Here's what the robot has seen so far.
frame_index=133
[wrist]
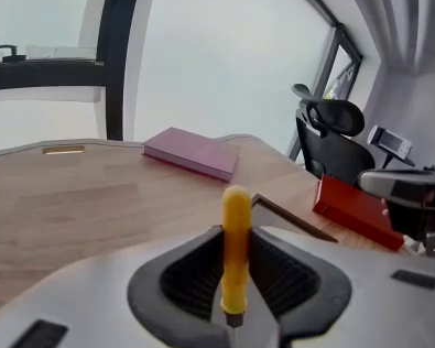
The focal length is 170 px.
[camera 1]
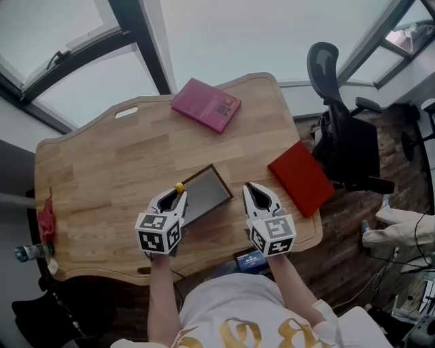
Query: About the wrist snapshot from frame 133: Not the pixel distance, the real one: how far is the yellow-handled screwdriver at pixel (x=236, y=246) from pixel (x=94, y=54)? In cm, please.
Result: 81.1 cm
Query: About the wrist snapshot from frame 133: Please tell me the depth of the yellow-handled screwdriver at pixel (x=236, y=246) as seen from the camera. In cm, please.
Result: 10.7 cm
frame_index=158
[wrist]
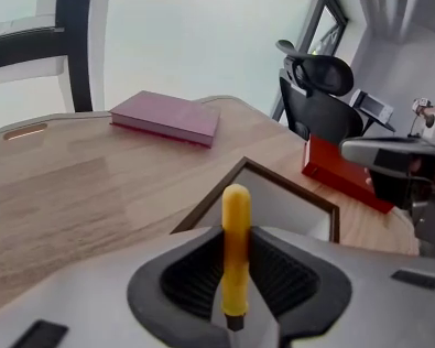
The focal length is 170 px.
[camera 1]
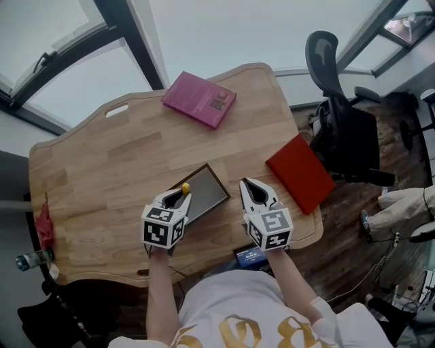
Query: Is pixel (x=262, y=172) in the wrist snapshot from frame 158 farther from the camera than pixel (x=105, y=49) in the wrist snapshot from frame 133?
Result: nope
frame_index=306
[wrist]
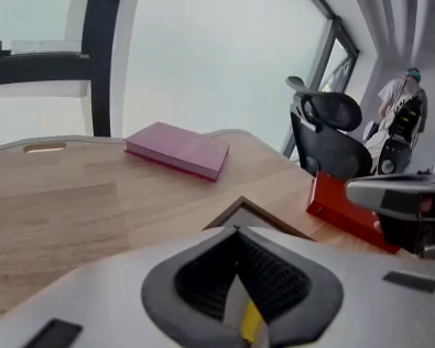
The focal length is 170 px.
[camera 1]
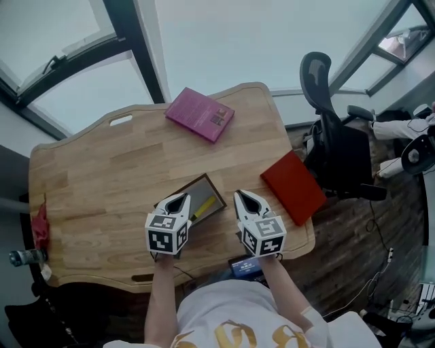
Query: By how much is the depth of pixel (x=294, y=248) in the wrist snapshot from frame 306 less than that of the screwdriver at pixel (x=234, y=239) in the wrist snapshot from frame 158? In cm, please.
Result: 3.5 cm
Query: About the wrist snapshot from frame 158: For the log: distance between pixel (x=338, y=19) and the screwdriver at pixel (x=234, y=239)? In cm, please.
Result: 259.6 cm
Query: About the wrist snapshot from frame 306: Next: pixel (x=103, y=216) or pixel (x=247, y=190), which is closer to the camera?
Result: pixel (x=103, y=216)
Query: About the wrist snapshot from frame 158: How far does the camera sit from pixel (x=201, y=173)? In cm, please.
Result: 29.5 cm
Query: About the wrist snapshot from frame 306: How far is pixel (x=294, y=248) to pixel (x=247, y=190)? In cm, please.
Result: 30.0 cm
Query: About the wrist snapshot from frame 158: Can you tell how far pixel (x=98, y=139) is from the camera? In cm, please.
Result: 29.7 cm
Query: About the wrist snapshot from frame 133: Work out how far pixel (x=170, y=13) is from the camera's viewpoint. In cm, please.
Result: 53.9 cm
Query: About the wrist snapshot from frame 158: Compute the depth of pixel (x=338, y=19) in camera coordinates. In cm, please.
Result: 117.9 cm
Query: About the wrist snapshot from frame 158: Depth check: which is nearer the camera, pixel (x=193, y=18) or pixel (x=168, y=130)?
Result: pixel (x=168, y=130)
